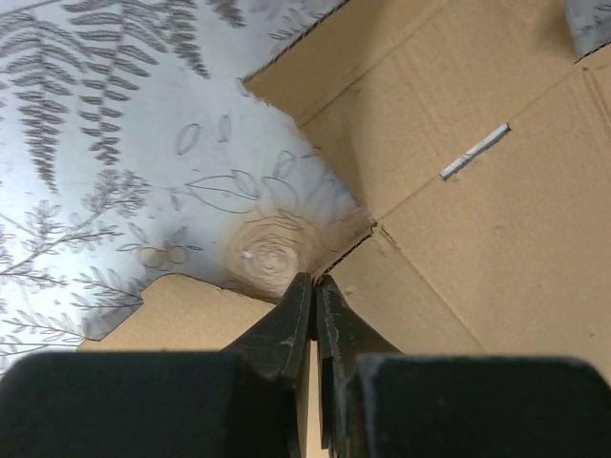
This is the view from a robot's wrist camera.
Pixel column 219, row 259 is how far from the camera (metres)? 0.164 m
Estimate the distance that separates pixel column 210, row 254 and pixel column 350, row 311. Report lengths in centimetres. 7.6 cm
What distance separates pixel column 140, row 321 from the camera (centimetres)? 17.2 cm
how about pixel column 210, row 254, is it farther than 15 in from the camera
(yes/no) No
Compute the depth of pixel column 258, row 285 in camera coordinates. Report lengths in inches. 6.7 in
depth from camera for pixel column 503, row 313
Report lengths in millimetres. 191 mm
